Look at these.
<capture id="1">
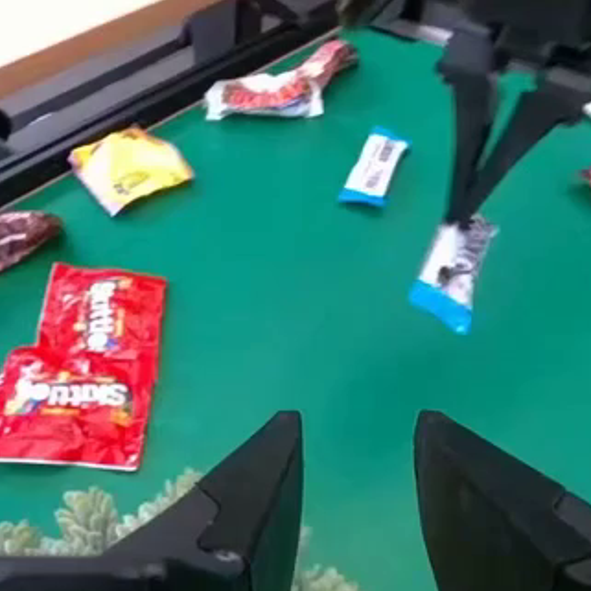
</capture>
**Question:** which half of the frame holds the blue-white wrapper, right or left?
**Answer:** right

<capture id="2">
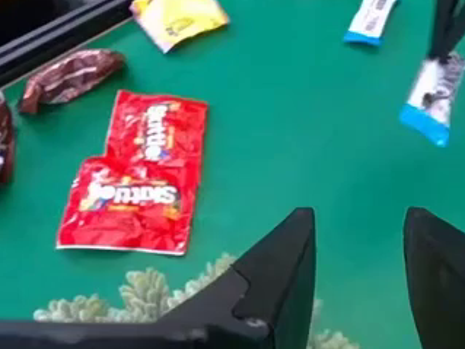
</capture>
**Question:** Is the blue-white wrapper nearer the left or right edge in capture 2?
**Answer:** right

